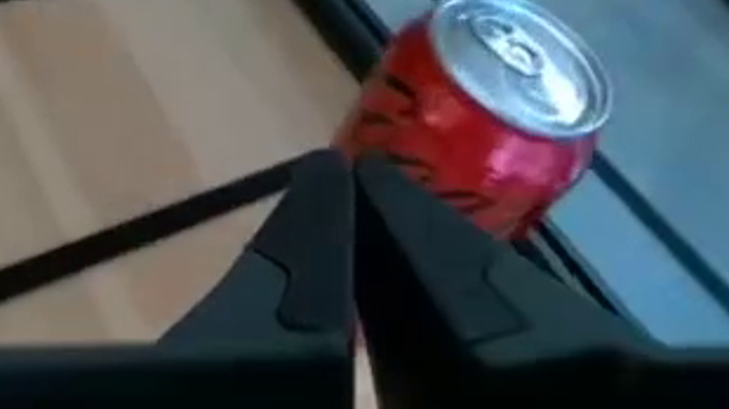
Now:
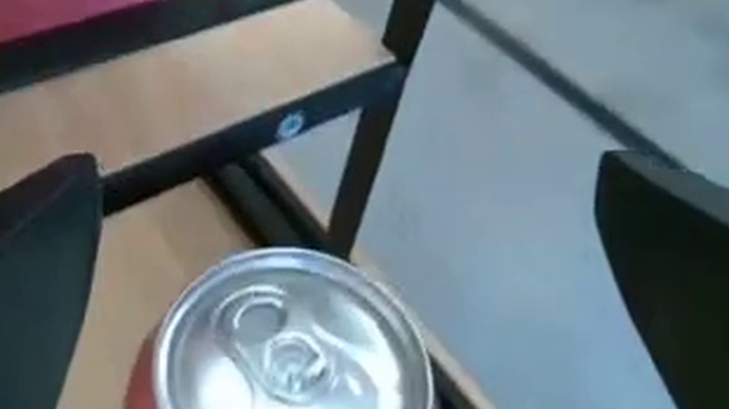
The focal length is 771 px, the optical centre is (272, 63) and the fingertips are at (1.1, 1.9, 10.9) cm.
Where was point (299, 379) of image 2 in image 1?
[527, 61]
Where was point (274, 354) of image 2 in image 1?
[510, 44]
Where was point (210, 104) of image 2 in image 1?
out of view
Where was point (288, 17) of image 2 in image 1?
out of view
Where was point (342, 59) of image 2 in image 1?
out of view
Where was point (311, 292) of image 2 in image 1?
[524, 20]
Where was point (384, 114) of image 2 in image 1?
out of view
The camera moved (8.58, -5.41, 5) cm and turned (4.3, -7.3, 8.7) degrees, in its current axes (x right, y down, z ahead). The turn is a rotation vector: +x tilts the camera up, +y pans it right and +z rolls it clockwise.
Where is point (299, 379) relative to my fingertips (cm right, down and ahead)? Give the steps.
Match in image 1: (527, 61)
Lens distortion: small
With the camera's turn undone = (527, 61) rotated by (-4.3, 7.3, -8.7) degrees = (642, 72)
Disparity in x = 642 - 299 = 343 px
Pixels from centre = 642 - 272 = 370 px
Depth = (focal length * move right - pixels from centre * move ahead) / disparity = (771 * 8.58 - 370 * 5) / 343 = (6615.18 - 1850) / 343 = 4765.18 / 343 = 13.9 cm
Right of the camera = (x - centre x) * depth / focal length = (299 - 272) * 13.9 / 771 = 0.5 cm
Down from the camera = (y - centre y) * depth / focal length = (379 - 63) * 13.9 / 771 = 5.7 cm
From the fingertips = (right, down, depth) - fingertips = (0.5, 5.7, 13.9) - (1.1, 1.9, 10.9) = (-0.6, 3.8, 3.0) cm
If I closed now, would that point be between the fingertips? no
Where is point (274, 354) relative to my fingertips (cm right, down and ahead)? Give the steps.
Match in image 1: (510, 44)
Lens distortion: small
With the camera's turn undone = (510, 44) rotated by (-4.3, 7.3, -8.7) degrees = (621, 57)
Disparity in x = 621 - 274 = 347 px
Pixels from centre = 621 - 272 = 349 px
Depth = (focal length * move right - pixels from centre * move ahead) / disparity = (771 * 8.58 - 349 * 5) / 347 = (6615.18 - 1745) / 347 = 4870.18 / 347 = 14.0 cm
Right of the camera = (x - centre x) * depth / focal length = (274 - 272) * 14.0 / 771 = 0.0 cm
Down from the camera = (y - centre y) * depth / focal length = (354 - 63) * 14.0 / 771 = 5.3 cm
From the fingertips = (right, down, depth) - fingertips = (0.0, 5.3, 14.0) - (1.1, 1.9, 10.9) = (-1.1, 3.4, 3.1) cm
If I closed now, would that point be between the fingertips? no
